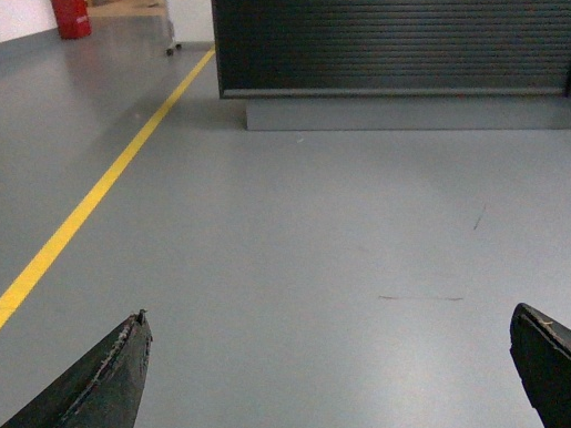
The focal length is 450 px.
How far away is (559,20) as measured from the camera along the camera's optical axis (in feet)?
5.131

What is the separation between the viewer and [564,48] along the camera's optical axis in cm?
160.8

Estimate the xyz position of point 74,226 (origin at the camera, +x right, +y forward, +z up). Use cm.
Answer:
(-61.9, 131.2, -3.8)

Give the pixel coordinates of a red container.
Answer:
[68, 6]

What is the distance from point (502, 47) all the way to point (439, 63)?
0.225 metres

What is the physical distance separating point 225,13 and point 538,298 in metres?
1.376

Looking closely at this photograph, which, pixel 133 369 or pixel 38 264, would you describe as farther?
pixel 38 264

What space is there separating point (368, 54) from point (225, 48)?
537 mm

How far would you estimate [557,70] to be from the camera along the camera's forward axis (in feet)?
5.402

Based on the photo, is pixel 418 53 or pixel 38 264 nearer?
pixel 38 264

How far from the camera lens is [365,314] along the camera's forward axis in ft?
3.125

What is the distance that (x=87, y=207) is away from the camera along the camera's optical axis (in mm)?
1404

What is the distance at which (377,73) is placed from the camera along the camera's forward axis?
1.701m

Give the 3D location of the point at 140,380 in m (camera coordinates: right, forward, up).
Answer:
(-0.031, 0.095, -0.036)

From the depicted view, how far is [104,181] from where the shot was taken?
156.6 centimetres

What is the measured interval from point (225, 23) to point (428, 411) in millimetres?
1460

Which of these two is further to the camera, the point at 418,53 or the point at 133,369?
the point at 418,53

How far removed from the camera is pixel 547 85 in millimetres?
1677
